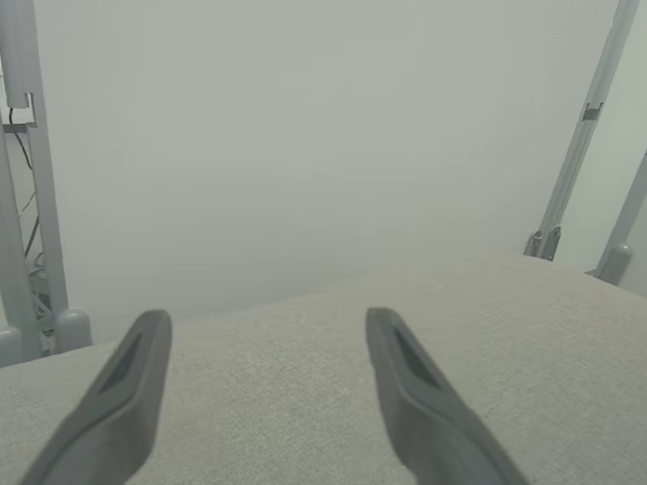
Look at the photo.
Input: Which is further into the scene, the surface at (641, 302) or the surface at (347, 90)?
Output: the surface at (347, 90)
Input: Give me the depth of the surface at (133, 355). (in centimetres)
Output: 8.6 centimeters
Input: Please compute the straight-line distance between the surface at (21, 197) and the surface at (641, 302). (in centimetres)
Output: 68.9 centimeters
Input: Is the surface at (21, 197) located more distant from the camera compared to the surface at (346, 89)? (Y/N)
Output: N
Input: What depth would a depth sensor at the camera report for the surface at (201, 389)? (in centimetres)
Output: 30.7 centimeters
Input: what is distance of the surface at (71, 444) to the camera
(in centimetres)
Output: 6.6 centimeters
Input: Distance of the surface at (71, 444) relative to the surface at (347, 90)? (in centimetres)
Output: 68.4 centimeters
